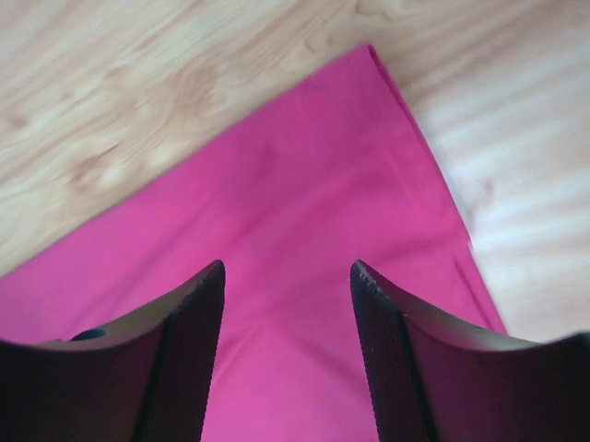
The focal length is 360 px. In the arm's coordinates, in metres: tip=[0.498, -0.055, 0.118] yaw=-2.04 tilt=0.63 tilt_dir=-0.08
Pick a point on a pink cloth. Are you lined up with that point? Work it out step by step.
Pink cloth: pixel (326, 180)
Spot straight below the gripper: (327, 211)
Error right in the image ~ -0.001 m
Error up in the image ~ 0.021 m
Image right, in the arm's axes = (cos(yaw), sin(yaw)) = (cos(-2.04), sin(-2.04)) = (-0.452, -0.892)
Image up, in the arm's axes = (-sin(yaw), cos(yaw)) = (0.892, -0.452)
Move = error right * image right + error up * image up = -0.001 * (-0.452, -0.892) + 0.021 * (0.892, -0.452) = (0.019, -0.009) m
New position = tip + move = (0.498, -0.055) + (0.019, -0.009) = (0.517, -0.064) m
Length of the move = sqrt(0.019**2 + (-0.009)**2) = 0.021 m
Lined up (within 0.02 m)? 0.021 >= 0.02, so no
